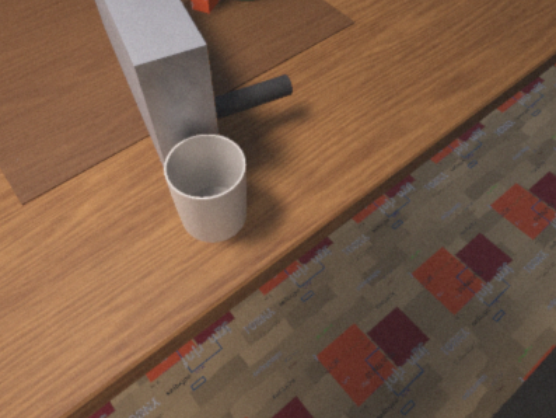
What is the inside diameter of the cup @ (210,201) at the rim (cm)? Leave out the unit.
4.6
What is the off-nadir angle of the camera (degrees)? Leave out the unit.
32
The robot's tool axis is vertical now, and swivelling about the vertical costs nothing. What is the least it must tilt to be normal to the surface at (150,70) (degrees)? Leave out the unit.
90
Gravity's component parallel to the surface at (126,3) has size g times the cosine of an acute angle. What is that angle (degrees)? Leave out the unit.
90
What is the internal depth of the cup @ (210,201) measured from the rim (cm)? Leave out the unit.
5.3
